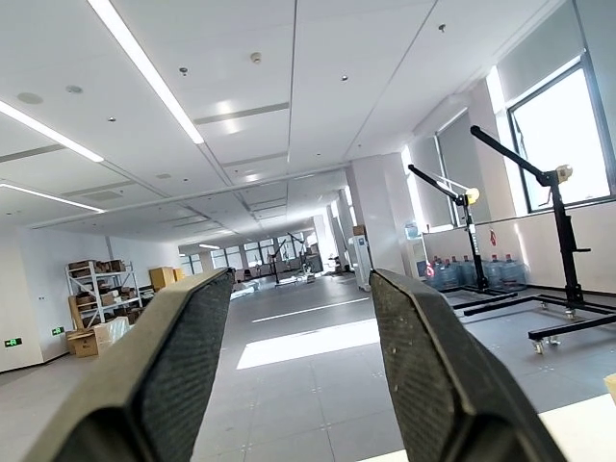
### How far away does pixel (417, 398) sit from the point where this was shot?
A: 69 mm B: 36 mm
A

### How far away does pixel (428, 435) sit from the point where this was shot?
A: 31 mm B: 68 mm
B

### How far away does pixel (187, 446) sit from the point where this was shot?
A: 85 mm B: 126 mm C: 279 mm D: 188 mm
A

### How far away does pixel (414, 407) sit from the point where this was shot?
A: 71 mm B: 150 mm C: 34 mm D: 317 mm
A

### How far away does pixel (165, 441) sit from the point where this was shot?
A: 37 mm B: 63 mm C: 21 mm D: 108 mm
B

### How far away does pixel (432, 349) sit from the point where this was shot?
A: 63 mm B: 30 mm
A

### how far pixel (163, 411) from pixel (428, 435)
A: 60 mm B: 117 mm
A

